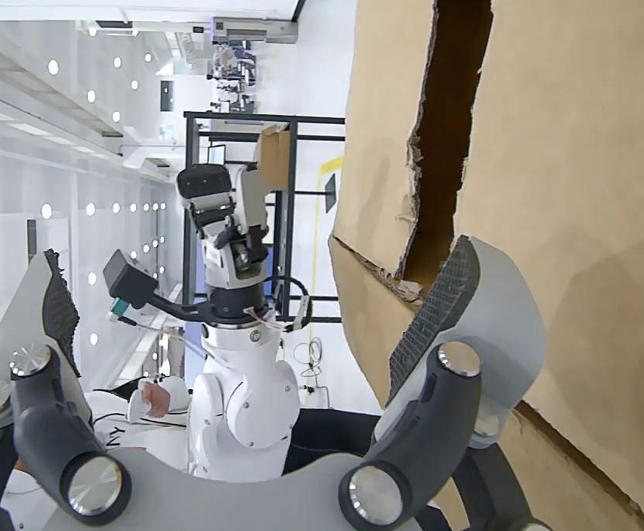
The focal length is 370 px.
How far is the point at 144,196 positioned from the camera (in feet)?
20.958

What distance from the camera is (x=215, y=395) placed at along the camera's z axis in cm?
36.3

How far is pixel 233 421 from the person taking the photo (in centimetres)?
35.4

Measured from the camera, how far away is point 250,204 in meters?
0.293
